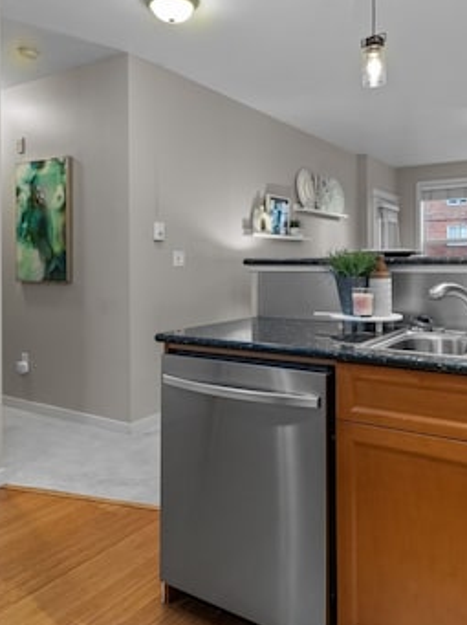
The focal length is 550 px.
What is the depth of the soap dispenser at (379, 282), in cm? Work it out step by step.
Edge pixels: (379, 255), (381, 317)
Physical size ≈ 21.7 cm
Apparent size = sqrt((381 - 379)^2 + (317 - 255)^2) = 62 px
Distance from the camera = focal length * physical size / apparent size = 550 * 21.7 / 62 = 192.5 cm
